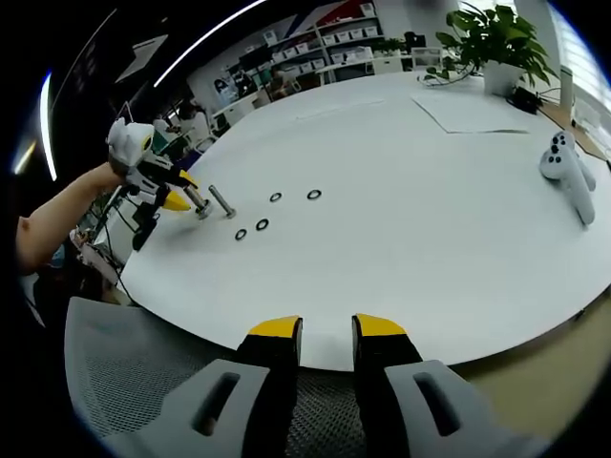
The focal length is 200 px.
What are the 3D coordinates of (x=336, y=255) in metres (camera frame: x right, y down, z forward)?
(0.019, 0.026, 0.190)

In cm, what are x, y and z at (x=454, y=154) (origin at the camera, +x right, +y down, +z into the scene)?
(20.0, -10.8, 22.7)

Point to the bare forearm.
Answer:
[57,214]

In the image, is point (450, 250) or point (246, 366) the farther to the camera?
point (450, 250)

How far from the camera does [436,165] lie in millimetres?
224

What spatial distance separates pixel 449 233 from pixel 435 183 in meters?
0.07

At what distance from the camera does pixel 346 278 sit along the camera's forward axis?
0.559 ft

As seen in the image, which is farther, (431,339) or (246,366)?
(431,339)

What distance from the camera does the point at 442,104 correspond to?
353 mm

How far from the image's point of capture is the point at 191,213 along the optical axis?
0.38m

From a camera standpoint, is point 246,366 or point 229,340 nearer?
point 246,366

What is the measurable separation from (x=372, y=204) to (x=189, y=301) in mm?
259

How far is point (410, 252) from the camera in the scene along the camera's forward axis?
6.44 inches

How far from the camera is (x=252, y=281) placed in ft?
0.66

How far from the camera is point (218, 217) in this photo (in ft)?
1.05

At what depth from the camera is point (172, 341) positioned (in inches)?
7.03

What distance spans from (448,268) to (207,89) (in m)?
6.06

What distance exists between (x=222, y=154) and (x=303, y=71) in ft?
17.85
